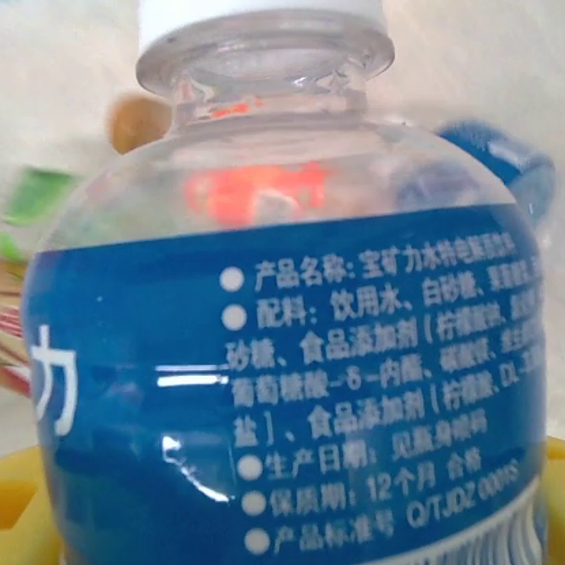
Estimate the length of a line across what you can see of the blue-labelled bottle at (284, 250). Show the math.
Actual size ≈ 6.5 cm
Edge pixels: (41, 250), (537, 250)
Size in the image = 537 - 41 = 496 px
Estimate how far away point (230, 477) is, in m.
0.05
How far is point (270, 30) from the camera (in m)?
0.07
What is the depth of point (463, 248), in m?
0.06
